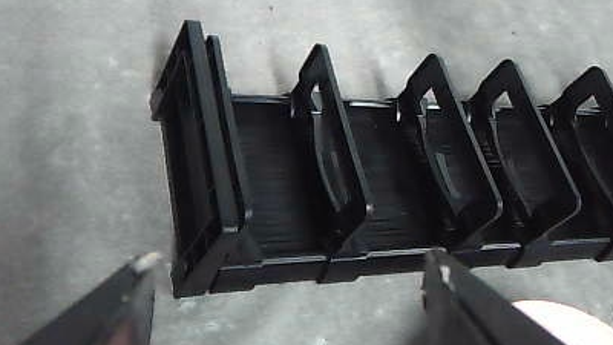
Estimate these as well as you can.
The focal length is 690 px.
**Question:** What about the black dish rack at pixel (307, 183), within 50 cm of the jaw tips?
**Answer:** yes

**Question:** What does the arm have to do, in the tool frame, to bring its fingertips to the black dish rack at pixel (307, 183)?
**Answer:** right 0.9 cm / down 12.1 cm / forward 27.4 cm

